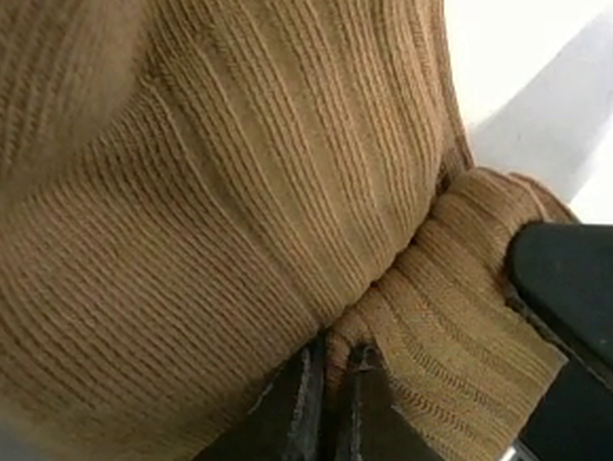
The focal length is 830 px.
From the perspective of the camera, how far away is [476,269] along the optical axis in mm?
148

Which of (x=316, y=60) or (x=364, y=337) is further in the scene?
(x=364, y=337)

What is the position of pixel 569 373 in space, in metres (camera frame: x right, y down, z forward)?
(0.059, 0.032, 0.180)

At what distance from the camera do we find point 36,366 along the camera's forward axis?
9.7 centimetres

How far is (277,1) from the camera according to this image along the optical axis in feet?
0.338

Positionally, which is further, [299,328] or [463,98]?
[463,98]

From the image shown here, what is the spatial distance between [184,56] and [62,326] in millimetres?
34

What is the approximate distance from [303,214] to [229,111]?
2.4 cm

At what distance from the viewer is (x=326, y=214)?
0.416ft

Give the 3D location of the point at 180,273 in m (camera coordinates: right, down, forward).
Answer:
(-0.016, 0.006, 0.111)

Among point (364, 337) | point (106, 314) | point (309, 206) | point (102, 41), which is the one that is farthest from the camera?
point (364, 337)

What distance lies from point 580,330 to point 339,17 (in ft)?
0.211

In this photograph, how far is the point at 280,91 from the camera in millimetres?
110

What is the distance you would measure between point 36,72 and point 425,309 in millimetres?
89

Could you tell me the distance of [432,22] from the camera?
0.417ft

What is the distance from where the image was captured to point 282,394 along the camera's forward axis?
114 mm

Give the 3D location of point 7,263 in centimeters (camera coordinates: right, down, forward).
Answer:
(-3.1, 0.3, 8.8)

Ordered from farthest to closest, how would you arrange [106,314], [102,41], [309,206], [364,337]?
[364,337], [309,206], [106,314], [102,41]

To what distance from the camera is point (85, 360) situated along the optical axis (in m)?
0.102

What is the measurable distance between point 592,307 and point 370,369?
1.56 inches

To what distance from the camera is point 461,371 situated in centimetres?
14.8

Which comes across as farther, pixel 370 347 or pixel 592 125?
pixel 592 125

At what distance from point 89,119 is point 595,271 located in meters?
0.089
